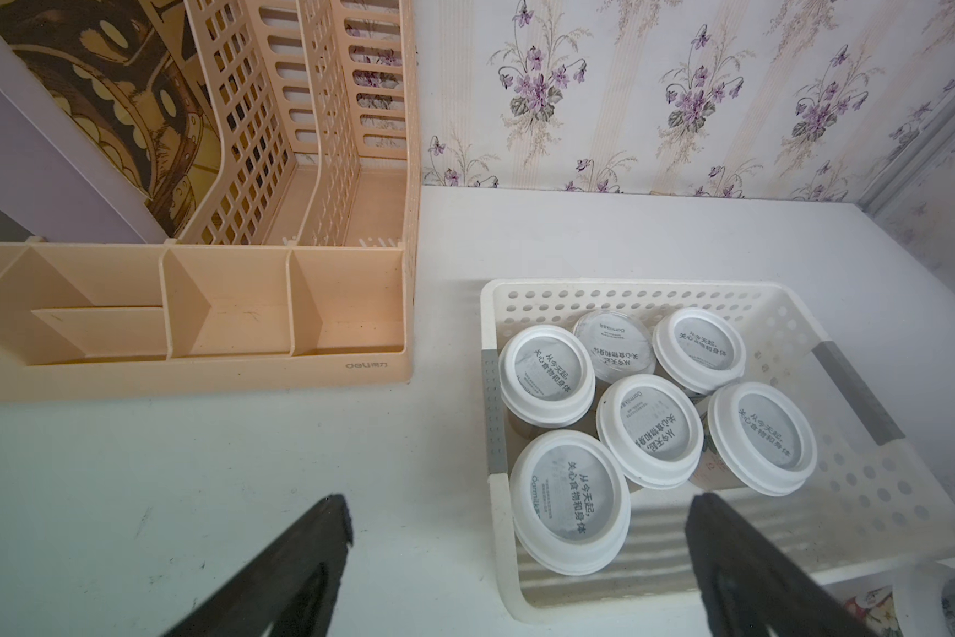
For the TCP to aim directly at the basket located at (871, 518), the required in-plane correction is 25.8 centimeters to the right and 16.9 centimeters down.
Right now, the yogurt cup located at (569, 495) is 13.9 centimeters from the gripper tips.
To grasp the grey strip located at (874, 417), the jaws have to slide right.
Ignoring sideways offset, the grey strip located at (874, 417) is ahead of the fingertips along the gripper's axis by 14.6 centimeters.
The basket located at (871, 518) lies ahead of the gripper tips, along the gripper axis, by 11.3 centimeters.
